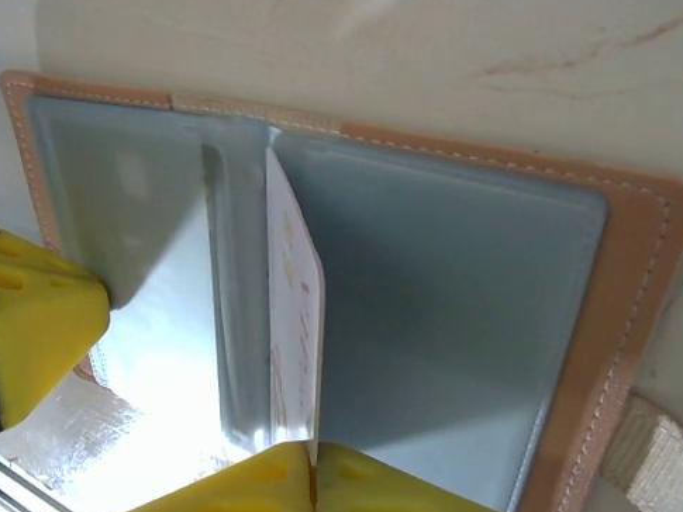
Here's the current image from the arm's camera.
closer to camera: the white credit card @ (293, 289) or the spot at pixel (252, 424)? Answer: the white credit card @ (293, 289)
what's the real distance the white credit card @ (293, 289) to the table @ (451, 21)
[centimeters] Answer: 5.1 centimeters
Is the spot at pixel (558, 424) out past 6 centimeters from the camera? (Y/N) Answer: Y
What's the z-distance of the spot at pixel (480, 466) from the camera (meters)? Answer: 0.118 meters
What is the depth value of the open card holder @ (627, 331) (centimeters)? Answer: 9.4 centimeters
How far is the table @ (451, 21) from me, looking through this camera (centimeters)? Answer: 9.1 centimeters
